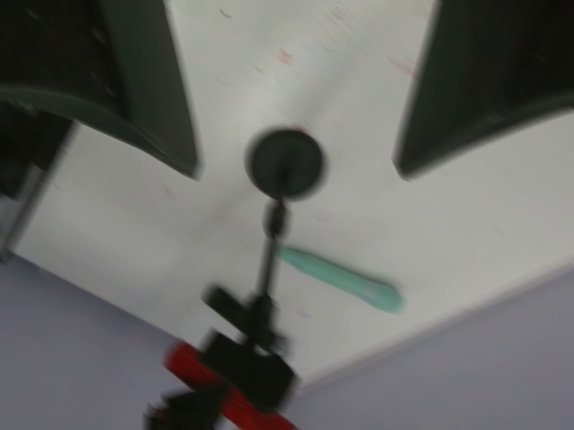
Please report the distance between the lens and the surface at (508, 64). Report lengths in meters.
0.078 m
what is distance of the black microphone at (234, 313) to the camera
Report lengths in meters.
0.669 m
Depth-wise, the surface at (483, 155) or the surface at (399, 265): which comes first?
The surface at (483, 155)
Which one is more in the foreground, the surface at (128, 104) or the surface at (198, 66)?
The surface at (128, 104)
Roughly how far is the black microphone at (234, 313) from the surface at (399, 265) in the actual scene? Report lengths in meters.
0.317 m
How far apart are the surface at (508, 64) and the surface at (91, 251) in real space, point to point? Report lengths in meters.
0.708 m
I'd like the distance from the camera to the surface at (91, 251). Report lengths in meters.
0.646 m
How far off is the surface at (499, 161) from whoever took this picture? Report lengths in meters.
0.469 m
